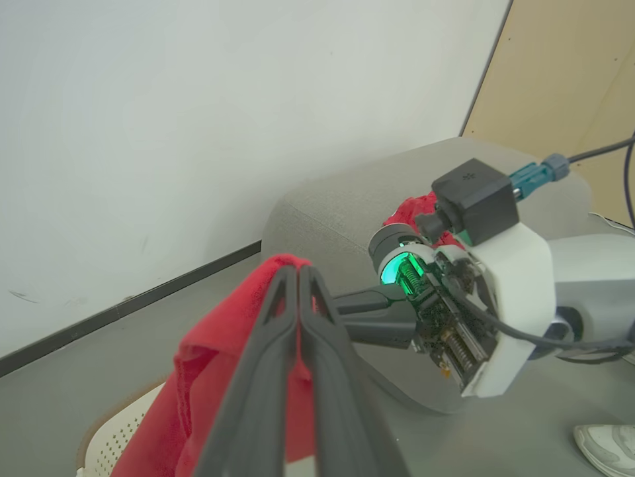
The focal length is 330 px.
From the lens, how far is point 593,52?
1446 millimetres

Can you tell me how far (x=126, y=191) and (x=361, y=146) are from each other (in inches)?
33.92

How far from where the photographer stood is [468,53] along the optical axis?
1.543 metres

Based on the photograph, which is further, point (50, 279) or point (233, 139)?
point (233, 139)

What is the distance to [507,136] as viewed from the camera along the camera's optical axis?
1.814 meters

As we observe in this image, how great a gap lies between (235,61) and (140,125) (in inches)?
9.88

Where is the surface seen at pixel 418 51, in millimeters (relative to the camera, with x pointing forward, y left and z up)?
(1224, -384, 711)

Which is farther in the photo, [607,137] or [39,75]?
[607,137]

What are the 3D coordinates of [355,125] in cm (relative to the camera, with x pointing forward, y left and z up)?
(115.8, -13.5, 40.1)

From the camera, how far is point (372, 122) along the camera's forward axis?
123.6 cm

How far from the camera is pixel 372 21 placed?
3.138 feet

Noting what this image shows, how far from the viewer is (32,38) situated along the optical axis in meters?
0.438

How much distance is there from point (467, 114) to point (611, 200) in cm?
84.3

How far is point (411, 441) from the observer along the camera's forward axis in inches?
25.95

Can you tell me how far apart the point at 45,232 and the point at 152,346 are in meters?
0.340

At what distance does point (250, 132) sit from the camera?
2.727ft

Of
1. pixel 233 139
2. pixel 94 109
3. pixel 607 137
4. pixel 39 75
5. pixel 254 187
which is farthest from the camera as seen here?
pixel 607 137

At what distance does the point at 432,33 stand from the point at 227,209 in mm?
1044

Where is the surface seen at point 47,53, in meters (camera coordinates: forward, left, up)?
(0.460, 0.419, 0.287)

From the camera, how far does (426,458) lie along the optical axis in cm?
63.7

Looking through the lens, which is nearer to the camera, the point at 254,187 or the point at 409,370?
the point at 409,370

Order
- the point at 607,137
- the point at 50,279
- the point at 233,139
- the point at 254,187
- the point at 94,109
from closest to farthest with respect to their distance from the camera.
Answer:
the point at 94,109, the point at 50,279, the point at 233,139, the point at 254,187, the point at 607,137

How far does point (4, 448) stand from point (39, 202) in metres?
0.448
